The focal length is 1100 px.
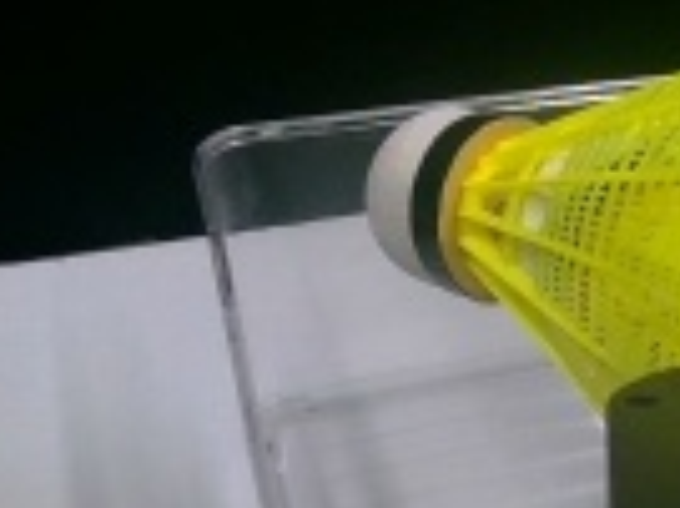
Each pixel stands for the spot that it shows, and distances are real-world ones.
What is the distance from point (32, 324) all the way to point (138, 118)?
1.548ft

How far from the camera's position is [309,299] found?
28.0 cm

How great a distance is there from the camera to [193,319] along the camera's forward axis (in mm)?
308

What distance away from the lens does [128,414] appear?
283 millimetres

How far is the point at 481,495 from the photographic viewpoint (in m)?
0.25

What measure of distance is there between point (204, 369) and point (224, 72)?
495 mm

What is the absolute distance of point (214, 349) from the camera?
0.30 m

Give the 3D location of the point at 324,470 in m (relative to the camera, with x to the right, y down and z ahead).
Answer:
(-0.003, 0.051, 0.263)

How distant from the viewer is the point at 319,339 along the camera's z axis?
283mm

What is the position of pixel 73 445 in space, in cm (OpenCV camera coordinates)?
(-6.0, 4.6, 27.6)

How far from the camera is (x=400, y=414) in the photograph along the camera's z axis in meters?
0.28

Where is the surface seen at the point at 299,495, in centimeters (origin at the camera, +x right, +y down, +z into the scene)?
(-0.9, 5.6, 25.8)

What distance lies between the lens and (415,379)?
28.4 centimetres

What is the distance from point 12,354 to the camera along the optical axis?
0.30 m
